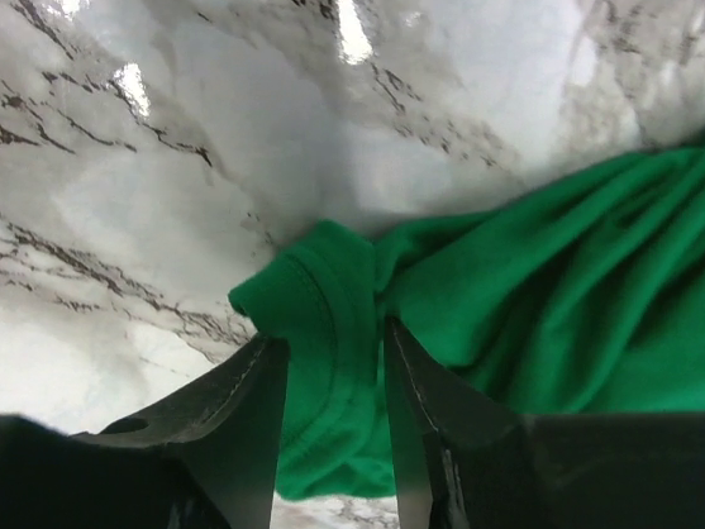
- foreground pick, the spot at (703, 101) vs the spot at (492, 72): The spot at (492, 72)
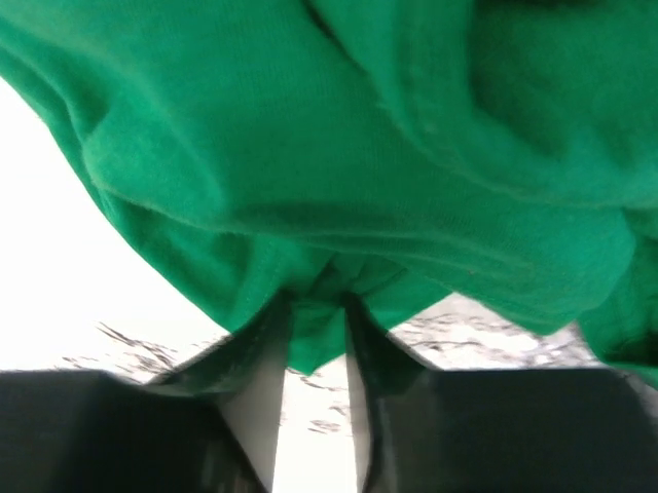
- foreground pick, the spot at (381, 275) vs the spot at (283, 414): The spot at (381, 275)
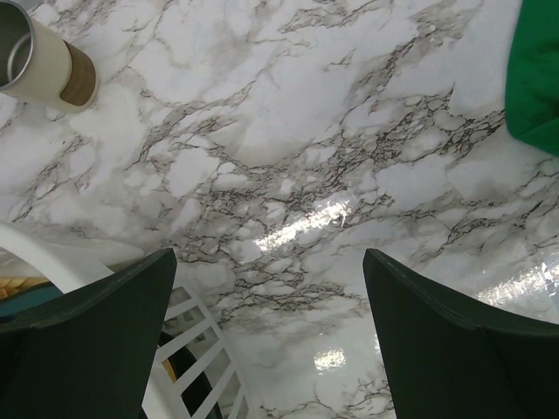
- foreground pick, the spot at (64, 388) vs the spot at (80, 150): The spot at (64, 388)
